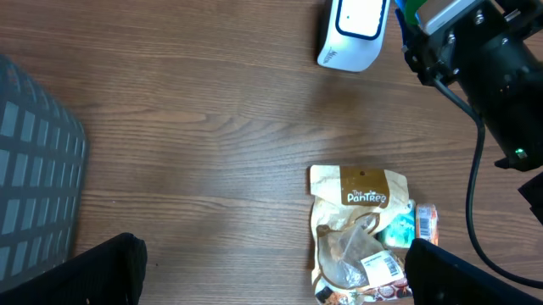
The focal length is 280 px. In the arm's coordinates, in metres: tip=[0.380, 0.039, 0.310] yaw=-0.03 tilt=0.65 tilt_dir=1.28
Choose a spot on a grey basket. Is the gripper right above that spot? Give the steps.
Grey basket: pixel (44, 143)
Where the gripper would land: (228, 211)
Offset right in the picture ≈ -0.179 m
Offset up in the picture ≈ 0.067 m
Picture right, in the arm's axes = (cos(yaw), sin(yaw)) = (cos(-0.03), sin(-0.03)) = (1.000, -0.030)
Picture up, in the arm's axes = (-sin(yaw), cos(yaw)) = (0.030, 1.000)
Move = offset right · picture right + offset up · picture up = -0.179 · (1.000, -0.030) + 0.067 · (0.030, 1.000) = (-0.177, 0.072) m
Goal = tip + move = (0.380, 0.039) + (-0.177, 0.072) = (0.203, 0.111) m
Length of the move = √((-0.177)² + 0.072²) = 0.191 m
Lined up (within 0.02 m)? 0.191 ≥ 0.02, so no
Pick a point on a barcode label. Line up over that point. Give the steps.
Barcode label: pixel (389, 261)
Where the gripper would land: (228, 211)
Offset right in the picture ≈ 0.217 m
Offset up in the picture ≈ -0.065 m
Picture right, in the arm's axes = (cos(yaw), sin(yaw)) = (cos(-0.03), sin(-0.03)) = (1.000, -0.030)
Picture up, in the arm's axes = (-sin(yaw), cos(yaw)) = (0.030, 1.000)
Move = offset right · picture right + offset up · picture up = 0.217 · (1.000, -0.030) + (-0.065) · (0.030, 1.000) = (0.215, -0.072) m
Goal = tip + move = (0.380, 0.039) + (0.215, -0.072) = (0.595, -0.033) m
Length of the move = √(0.215² + (-0.072)²) = 0.227 m
Lined up before moving (within 0.02 m)? 0.227 ≥ 0.02, so no
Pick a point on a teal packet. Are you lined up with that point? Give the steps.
Teal packet: pixel (396, 236)
Where the gripper would land: (228, 211)
Offset right in the picture ≈ 0.252 m
Offset up in the picture ≈ -0.035 m
Picture right, in the arm's axes = (cos(yaw), sin(yaw)) = (cos(-0.03), sin(-0.03)) = (1.000, -0.030)
Picture up, in the arm's axes = (-sin(yaw), cos(yaw)) = (0.030, 1.000)
Move = offset right · picture right + offset up · picture up = 0.252 · (1.000, -0.030) + (-0.035) · (0.030, 1.000) = (0.251, -0.043) m
Goal = tip + move = (0.380, 0.039) + (0.251, -0.043) = (0.631, -0.004) m
Length of the move = √(0.251² + (-0.043)²) = 0.255 m
Lined up (within 0.02 m)? 0.255 ≥ 0.02, so no
